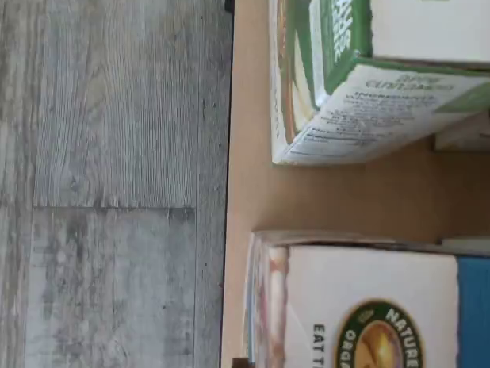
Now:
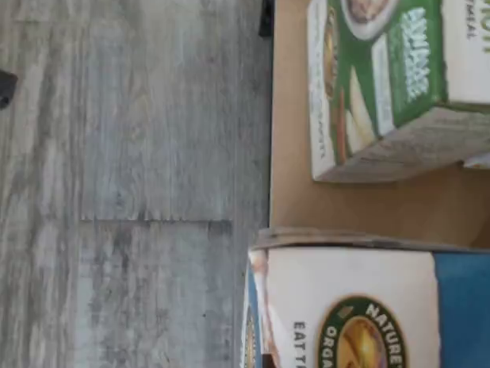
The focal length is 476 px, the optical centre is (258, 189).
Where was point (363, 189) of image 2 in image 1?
[327, 173]
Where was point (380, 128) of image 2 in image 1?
[316, 96]
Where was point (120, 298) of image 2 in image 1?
[75, 289]
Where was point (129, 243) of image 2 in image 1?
[85, 231]
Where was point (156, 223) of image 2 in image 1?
[114, 210]
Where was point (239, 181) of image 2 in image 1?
[202, 166]
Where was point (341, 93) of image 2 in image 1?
[288, 64]
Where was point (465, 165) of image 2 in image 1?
[437, 145]
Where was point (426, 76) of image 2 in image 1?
[348, 28]
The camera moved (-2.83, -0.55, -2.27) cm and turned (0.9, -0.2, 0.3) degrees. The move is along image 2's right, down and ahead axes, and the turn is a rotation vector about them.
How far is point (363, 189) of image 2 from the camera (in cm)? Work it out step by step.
In image 1: (327, 173)
Lens distortion: small
Without the rotation = (327, 173) rotated by (-0.9, 0.2, -0.3) degrees = (329, 180)
Parallax in x = 329 - 363 = -34 px
Pixels from centre = 329 - 258 = 71 px
Depth = (focal length * move right - pixels from centre * move ahead) / parallax = (476 * (-2.83) - 71 * (-2.27)) / (-34) = (-1347.08 - (-161.17)) / (-34) = -1185.91 / (-34) = 34.9 cm
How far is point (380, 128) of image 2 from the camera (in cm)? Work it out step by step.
In image 1: (316, 96)
Lens distortion: small
Without the rotation = (316, 96) rotated by (-0.9, 0.2, -0.3) degrees = (317, 103)
Parallax in x = 317 - 380 = -63 px
Pixels from centre = 317 - 258 = 59 px
Depth = (focal length * move right - pixels from centre * move ahead) / parallax = (476 * (-2.83) - 59 * (-2.27)) / (-63) = (-1347.08 - (-133.93)) / (-63) = -1213.15 / (-63) = 19.3 cm
